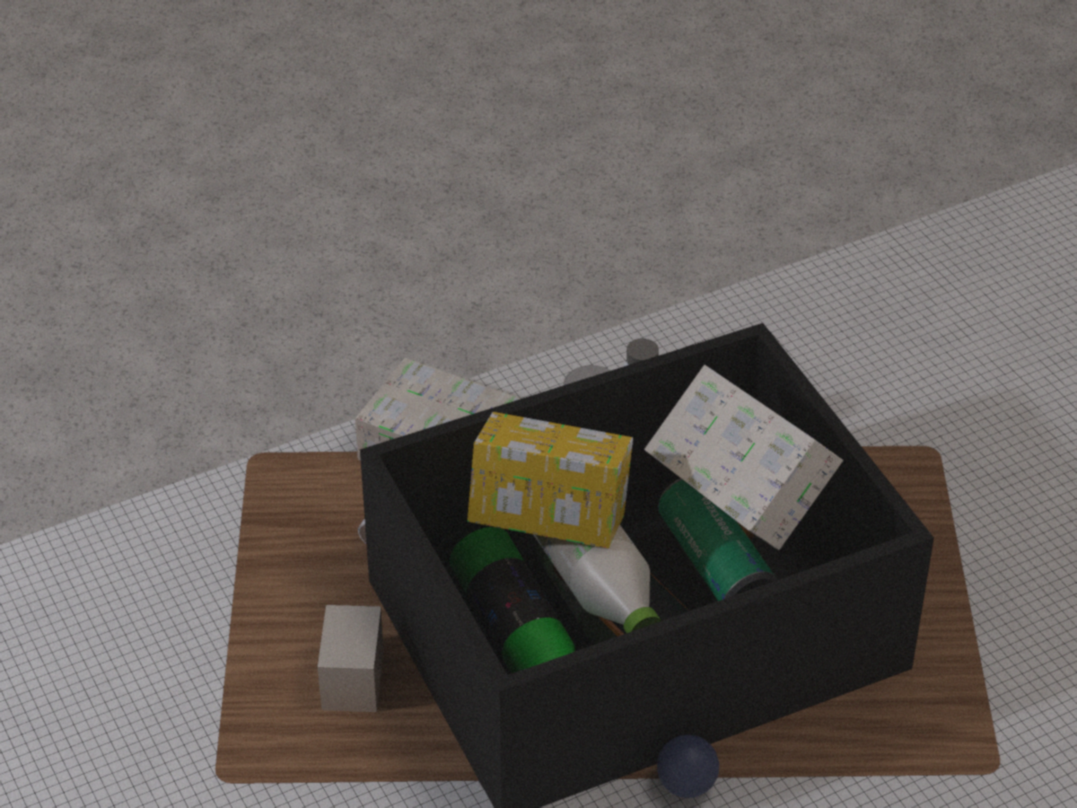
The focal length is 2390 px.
how far away is the block at (351,658) from the camera in this shot
2.06 m

Need depth of the ball at (687,766) from the camera.
1.99 m

How far away from the viewer does the can at (713,541) sit?
2.10 m

How far are the box at (743,457) and the block at (351,658) from each other?
0.38 m

Compute the depth of the box at (743,457) in camera coordinates.
2.04 m

In this picture, how far from the camera is the point at (696,557)?
2.11 m

Distance from camera to the point at (563,573): does it exceed 1 m?
yep

